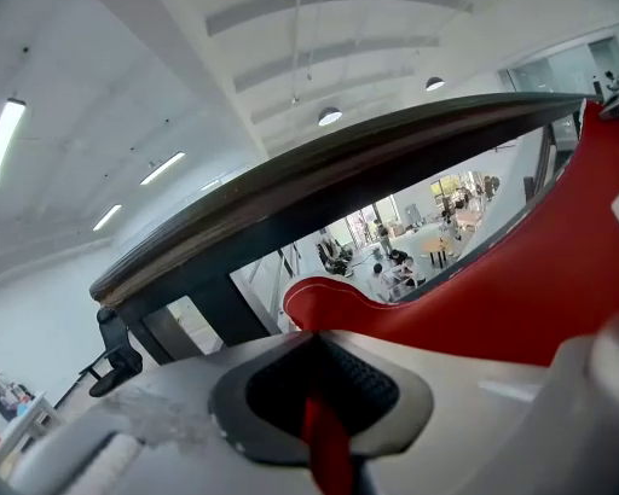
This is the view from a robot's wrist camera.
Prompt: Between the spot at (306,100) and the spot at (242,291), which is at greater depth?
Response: spot at (306,100)

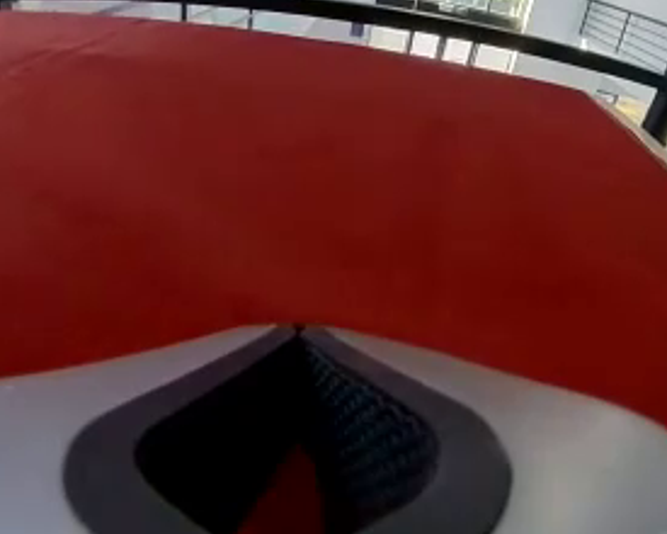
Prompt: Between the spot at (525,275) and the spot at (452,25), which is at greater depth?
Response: spot at (452,25)

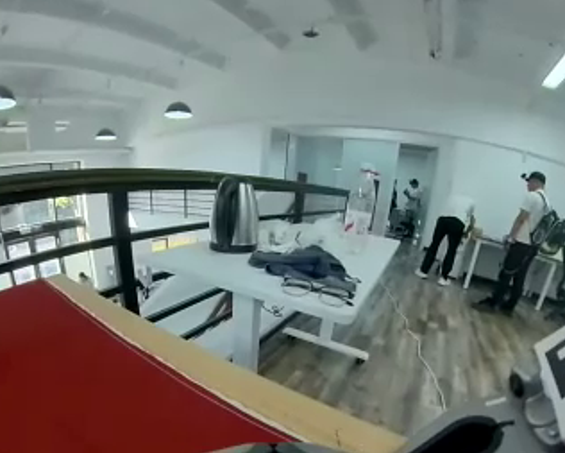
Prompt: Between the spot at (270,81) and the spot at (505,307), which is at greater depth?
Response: spot at (270,81)

